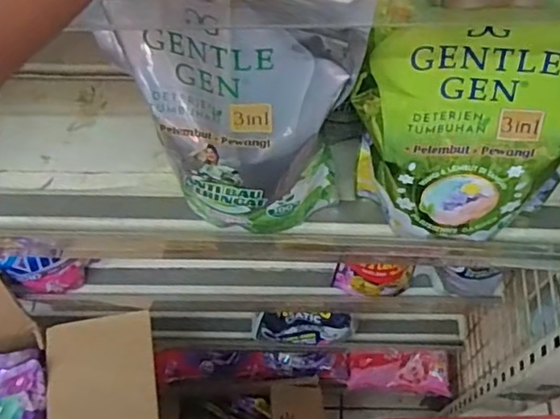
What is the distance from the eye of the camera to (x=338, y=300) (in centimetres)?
80.5

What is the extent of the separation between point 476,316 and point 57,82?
83.6 centimetres

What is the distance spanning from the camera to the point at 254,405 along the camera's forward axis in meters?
1.234

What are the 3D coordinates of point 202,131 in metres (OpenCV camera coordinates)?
(-0.056, -0.057, 0.439)

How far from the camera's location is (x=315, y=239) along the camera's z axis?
52.1 cm

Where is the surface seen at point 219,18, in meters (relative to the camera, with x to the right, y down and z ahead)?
(-0.037, -0.120, 0.374)

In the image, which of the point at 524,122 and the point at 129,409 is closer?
the point at 524,122

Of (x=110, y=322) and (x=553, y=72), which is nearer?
(x=553, y=72)

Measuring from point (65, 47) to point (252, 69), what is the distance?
0.340 m

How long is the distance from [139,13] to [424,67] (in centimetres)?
19.2

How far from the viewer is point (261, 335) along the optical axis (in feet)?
3.263

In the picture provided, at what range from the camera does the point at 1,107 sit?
2.049 ft

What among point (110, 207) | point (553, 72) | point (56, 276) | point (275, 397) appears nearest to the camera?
point (553, 72)

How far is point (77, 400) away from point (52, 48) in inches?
18.16

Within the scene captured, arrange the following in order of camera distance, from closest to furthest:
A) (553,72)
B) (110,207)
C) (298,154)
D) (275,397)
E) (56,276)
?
(553,72) → (298,154) → (110,207) → (56,276) → (275,397)

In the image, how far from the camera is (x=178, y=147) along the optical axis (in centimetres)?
46.0

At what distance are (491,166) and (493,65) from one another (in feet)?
0.255

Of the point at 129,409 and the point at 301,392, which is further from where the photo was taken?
the point at 301,392

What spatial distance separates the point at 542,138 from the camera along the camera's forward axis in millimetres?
404

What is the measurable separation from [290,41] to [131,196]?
272 mm

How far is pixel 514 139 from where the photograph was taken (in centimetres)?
41.0

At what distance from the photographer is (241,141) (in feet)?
1.436

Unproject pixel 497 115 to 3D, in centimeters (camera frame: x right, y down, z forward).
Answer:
(15.0, -6.5, 40.3)
